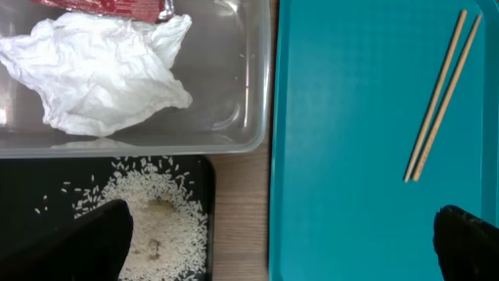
Compute the lateral displacement of the black tray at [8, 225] from the center of the fingertips. Report lengths in inches. Positive means right.
Answer:
-11.5
The black tray: how far in front of the fingers, along the direction the hand points? Report lengths in inches.
Answer:
6.8
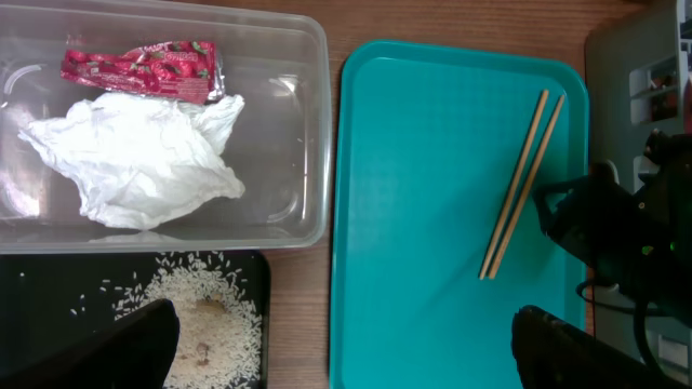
Compute the lateral displacement of the black tray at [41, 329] from the center of the fingertips. Report lengths in inches. Count right as positive.
Answer:
-11.5
The red wrapper: how far in front of the fingers, along the direction the hand points? Report lengths in inches.
Answer:
10.5
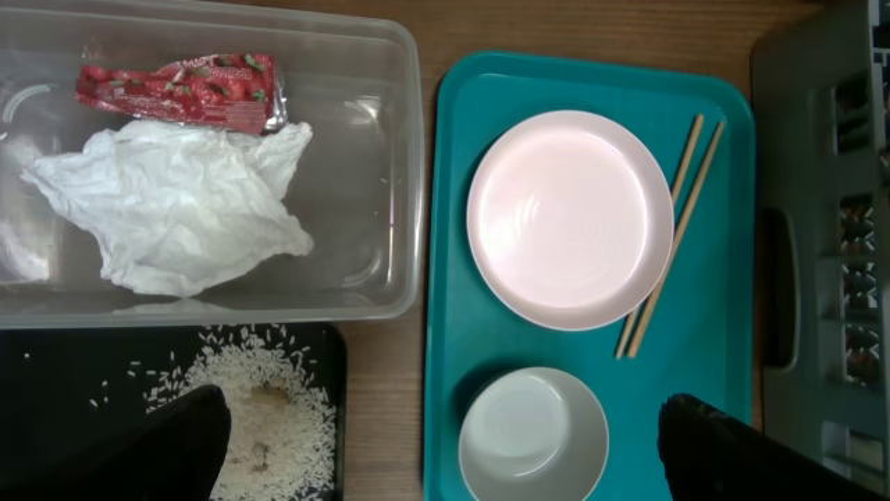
Compute the lateral displacement of the red wrapper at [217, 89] from the center of the fingertips. Report lengths in inches. Use signs: + is right.
Answer:
-6.4
The black tray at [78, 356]: how far in front of the fingers, along the direction the hand points? Report lengths in inches.
Answer:
7.7
